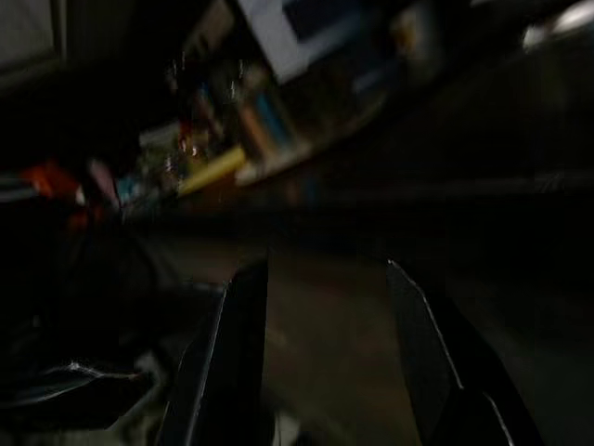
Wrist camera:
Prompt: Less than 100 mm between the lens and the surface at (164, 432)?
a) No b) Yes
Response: b

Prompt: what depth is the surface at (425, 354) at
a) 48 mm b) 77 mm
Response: b

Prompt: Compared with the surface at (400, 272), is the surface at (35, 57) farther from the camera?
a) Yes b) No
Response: a

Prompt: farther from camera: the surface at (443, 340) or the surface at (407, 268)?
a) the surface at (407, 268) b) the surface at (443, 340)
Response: a

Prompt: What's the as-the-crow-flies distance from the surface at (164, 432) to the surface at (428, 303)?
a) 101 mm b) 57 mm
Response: b

